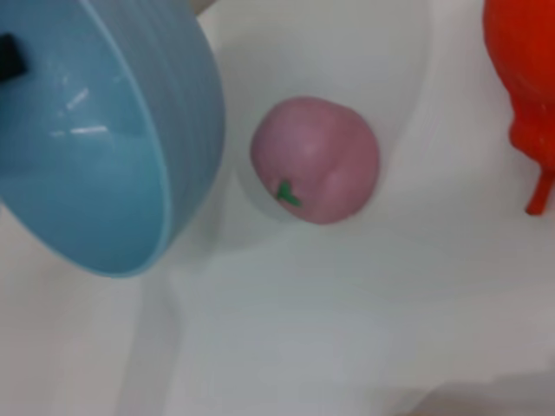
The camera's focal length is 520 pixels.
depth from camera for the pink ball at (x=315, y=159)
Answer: 236 millimeters
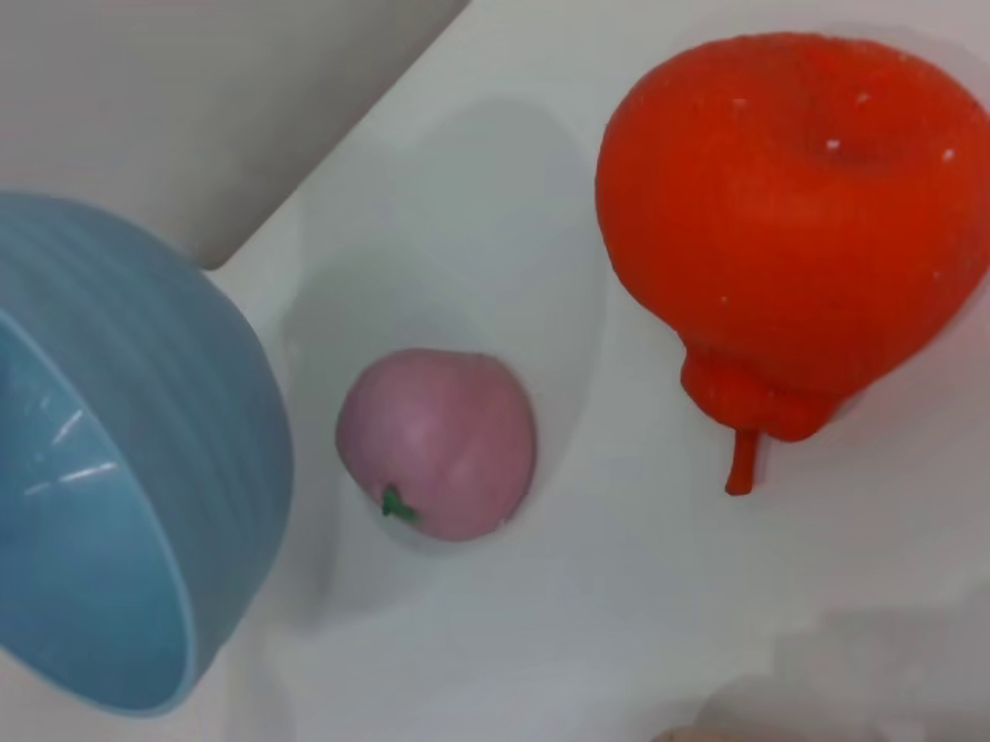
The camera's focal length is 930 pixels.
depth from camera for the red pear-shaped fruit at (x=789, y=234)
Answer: 169 millimeters
